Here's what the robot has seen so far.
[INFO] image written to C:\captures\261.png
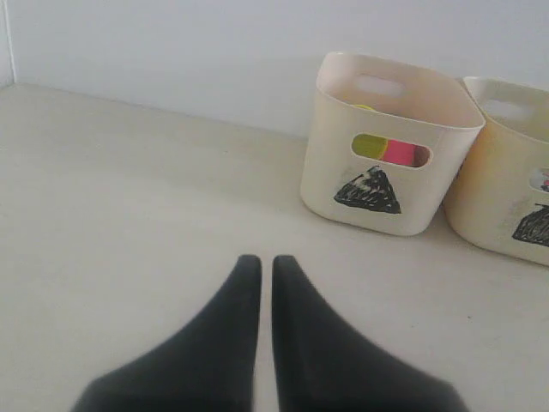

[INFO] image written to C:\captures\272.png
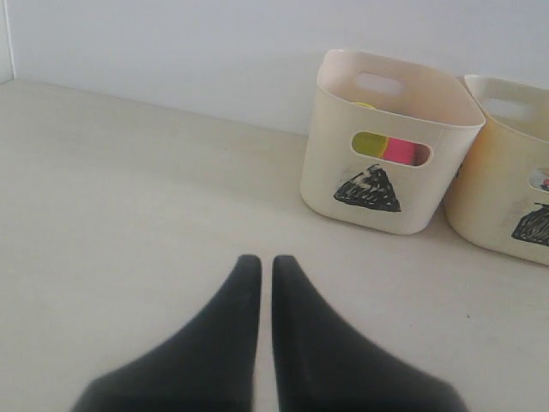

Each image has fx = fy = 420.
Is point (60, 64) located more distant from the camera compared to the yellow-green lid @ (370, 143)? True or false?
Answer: true
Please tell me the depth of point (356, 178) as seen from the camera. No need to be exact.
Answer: Roughly 18 inches from the viewpoint.
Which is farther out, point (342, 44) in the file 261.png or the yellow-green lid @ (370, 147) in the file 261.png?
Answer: My answer is point (342, 44) in the file 261.png.
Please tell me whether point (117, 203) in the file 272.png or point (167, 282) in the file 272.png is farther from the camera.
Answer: I'd go with point (117, 203) in the file 272.png.
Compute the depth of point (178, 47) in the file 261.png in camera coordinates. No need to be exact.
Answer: That's 25 inches.
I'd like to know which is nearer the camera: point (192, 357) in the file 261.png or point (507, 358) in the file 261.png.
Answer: That's point (192, 357) in the file 261.png.
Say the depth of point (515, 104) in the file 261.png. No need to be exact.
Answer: The depth is 25 inches.
